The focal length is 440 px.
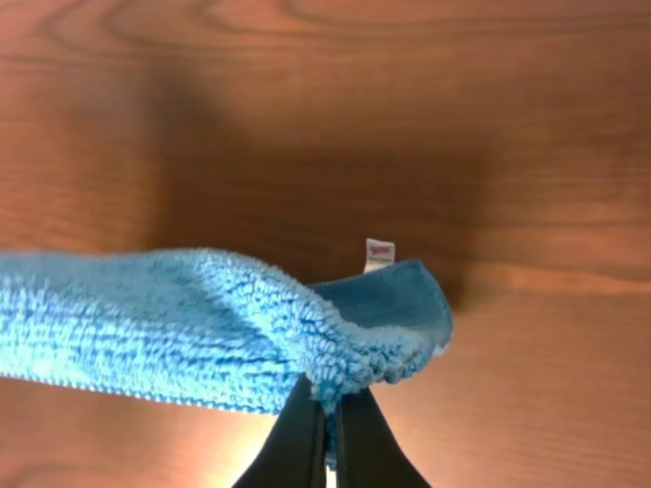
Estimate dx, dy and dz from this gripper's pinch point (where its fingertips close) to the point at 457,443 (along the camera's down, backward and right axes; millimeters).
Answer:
(100, -200, 89)

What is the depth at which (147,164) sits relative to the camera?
40.8cm

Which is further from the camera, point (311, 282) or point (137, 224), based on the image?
point (137, 224)

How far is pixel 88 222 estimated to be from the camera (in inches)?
16.46

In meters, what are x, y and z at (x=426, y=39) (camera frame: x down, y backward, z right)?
(-0.161, -0.346, 0.080)

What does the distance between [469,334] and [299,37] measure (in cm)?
28.2

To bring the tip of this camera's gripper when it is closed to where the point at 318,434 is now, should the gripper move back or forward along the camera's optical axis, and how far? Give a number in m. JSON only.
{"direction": "back", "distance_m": 0.027}

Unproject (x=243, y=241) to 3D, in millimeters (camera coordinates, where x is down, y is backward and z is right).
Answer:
(-2, -366, -68)

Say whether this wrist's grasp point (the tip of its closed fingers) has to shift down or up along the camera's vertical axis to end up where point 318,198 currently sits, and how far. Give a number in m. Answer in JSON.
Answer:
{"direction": "up", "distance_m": 0.071}

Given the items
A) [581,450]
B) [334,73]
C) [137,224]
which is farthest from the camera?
[137,224]

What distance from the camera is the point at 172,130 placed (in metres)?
0.405

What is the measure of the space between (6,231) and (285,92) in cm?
32.7

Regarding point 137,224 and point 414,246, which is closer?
point 414,246

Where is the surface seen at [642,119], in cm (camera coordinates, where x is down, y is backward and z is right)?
(-8.3, -29.2, 21.1)

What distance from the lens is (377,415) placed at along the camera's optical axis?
0.235ft

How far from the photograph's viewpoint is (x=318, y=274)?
0.342m

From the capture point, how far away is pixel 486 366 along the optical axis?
0.297 m

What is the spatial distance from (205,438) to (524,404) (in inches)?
9.40

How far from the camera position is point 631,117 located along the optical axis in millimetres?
294

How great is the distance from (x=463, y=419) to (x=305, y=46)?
319 mm

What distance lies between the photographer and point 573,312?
28.6 cm

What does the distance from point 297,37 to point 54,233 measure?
30.0cm

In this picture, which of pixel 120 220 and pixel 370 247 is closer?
pixel 370 247

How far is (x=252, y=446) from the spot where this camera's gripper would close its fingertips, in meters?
0.275

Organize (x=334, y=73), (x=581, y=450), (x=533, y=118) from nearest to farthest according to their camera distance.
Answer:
(x=581, y=450)
(x=533, y=118)
(x=334, y=73)

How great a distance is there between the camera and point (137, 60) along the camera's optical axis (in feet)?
1.418

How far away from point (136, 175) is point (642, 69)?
41.2 centimetres
